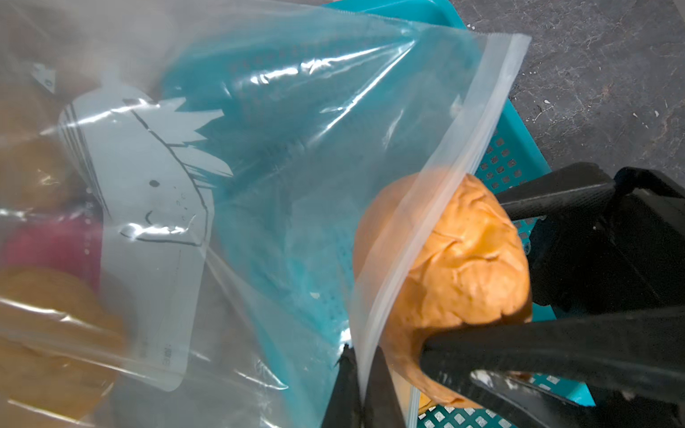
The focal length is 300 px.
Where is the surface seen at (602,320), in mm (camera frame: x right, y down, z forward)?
(63, 24, 69)

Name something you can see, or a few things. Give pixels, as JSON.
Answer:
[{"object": "zipper bag", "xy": [288, 129]}]

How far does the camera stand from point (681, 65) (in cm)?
46.6

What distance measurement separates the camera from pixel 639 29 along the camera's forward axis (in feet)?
1.539

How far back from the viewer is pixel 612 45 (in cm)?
44.9

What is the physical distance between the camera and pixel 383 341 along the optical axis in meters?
0.106

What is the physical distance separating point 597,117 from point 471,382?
50.1 cm

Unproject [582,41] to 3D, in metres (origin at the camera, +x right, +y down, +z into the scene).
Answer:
(0.384, -0.258, 0.440)

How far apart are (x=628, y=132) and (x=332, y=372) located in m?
0.521

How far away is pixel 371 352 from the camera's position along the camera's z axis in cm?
8.0

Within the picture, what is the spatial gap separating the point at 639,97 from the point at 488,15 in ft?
0.904

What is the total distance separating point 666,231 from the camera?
0.080 metres

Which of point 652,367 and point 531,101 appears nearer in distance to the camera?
point 652,367

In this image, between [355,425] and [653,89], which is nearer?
[355,425]

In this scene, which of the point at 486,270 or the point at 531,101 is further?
the point at 531,101

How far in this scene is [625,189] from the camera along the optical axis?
0.099 metres

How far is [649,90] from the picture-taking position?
0.440 meters

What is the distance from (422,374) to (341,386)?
34mm
